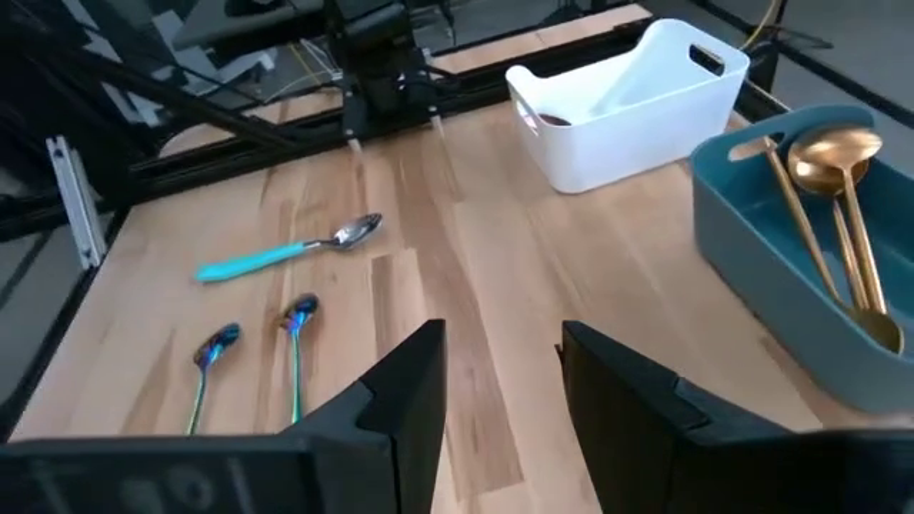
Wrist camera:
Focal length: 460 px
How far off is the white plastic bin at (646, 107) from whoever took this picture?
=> approx. 15.5 inches
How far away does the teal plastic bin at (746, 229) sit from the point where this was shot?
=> approx. 11.2 inches
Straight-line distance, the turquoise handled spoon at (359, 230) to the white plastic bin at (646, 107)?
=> approx. 11.3 inches
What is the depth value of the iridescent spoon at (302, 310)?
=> approx. 15.9 inches
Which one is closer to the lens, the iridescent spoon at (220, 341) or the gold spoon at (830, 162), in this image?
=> the gold spoon
